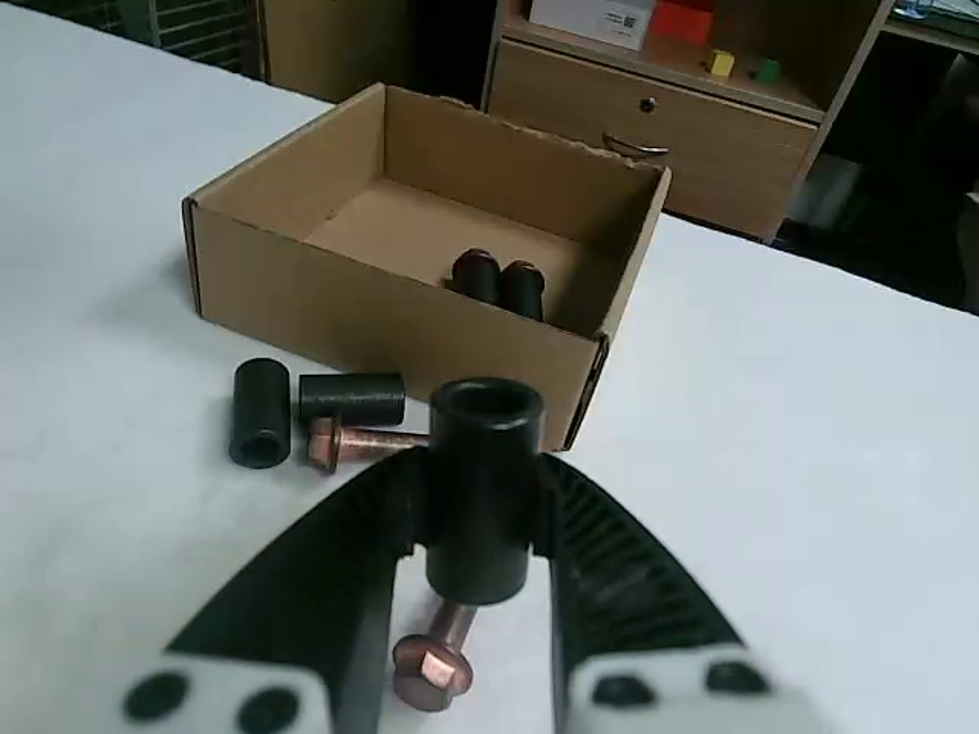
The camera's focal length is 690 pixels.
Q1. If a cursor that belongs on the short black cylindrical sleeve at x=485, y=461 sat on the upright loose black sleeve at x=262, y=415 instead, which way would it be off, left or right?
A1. left

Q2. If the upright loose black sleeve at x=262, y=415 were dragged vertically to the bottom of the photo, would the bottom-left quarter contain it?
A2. yes

